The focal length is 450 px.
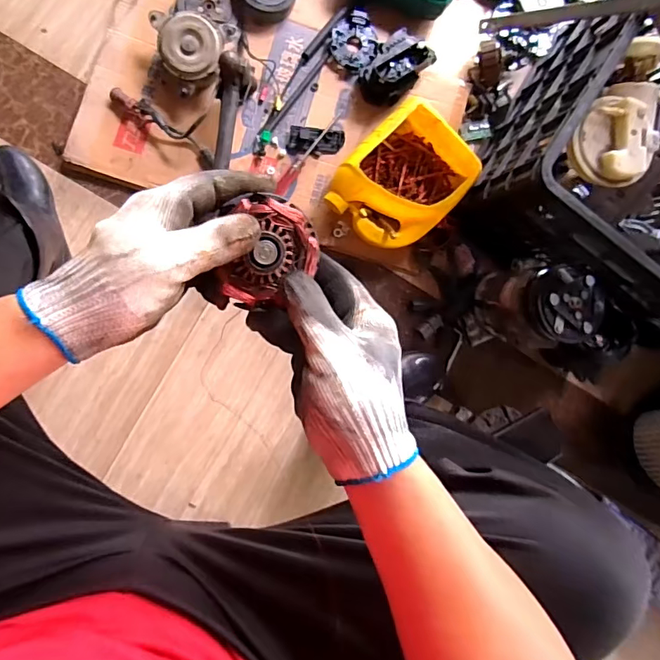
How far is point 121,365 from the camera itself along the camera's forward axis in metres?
0.73

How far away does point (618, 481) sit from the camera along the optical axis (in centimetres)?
99.7

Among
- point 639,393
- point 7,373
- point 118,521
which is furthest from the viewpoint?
point 639,393

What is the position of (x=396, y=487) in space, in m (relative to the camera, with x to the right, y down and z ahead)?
(0.038, 0.092, 0.288)

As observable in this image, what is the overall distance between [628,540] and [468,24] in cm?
85.6

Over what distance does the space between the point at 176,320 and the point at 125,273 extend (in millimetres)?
527

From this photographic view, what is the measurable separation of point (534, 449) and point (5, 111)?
100.1cm

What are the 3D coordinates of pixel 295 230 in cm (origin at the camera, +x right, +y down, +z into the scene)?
(-2.4, -6.7, 29.6)

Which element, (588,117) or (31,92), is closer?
(588,117)

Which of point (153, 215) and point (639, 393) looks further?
point (639, 393)

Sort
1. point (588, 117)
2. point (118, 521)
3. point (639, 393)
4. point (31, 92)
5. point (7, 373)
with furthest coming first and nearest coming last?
point (639, 393), point (31, 92), point (588, 117), point (118, 521), point (7, 373)

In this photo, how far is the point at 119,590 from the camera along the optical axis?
37.4 centimetres

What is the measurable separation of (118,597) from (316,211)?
0.61 meters

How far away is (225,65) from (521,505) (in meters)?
0.66

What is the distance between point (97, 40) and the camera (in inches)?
27.24

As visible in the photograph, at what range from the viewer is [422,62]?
0.74 meters

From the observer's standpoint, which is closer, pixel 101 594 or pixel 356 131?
pixel 101 594

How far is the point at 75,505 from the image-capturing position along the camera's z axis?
0.38m

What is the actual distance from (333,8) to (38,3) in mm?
512

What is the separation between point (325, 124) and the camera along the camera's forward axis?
767 millimetres

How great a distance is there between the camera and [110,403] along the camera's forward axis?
736mm

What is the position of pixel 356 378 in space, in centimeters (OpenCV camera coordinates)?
(1.4, 2.7, 27.8)

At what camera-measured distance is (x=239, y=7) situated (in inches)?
28.91
